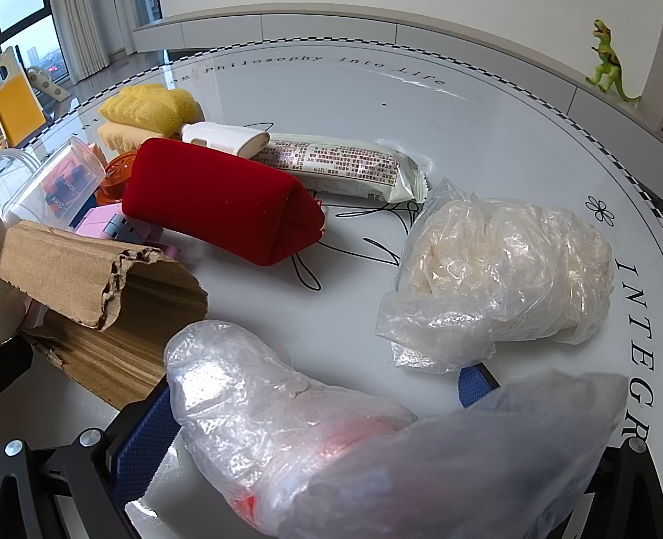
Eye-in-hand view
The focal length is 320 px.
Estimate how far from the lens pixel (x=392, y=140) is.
195mm
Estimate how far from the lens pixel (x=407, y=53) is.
348mm
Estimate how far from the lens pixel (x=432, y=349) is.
95mm
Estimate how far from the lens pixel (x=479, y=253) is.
96mm
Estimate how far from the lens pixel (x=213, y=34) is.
1256mm
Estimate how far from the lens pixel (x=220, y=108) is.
233mm
